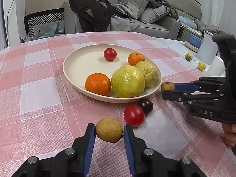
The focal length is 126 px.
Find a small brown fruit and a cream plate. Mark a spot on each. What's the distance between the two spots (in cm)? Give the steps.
Small brown fruit: pixel (109, 132), depth ≈ 10.7 cm
Cream plate: pixel (75, 73), depth ≈ 24.1 cm
Difference in the image plane ≈ 10.0 cm
Depth difference = 24.1 - 10.7 = 13.4 cm
Straight-line distance = sqrt(difference in the image plane^2 + depth difference^2) = sqrt(10.0^2 + 13.4^2) = 16.7 cm
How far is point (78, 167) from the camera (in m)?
0.065
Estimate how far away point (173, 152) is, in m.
0.149
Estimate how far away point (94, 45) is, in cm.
29.8
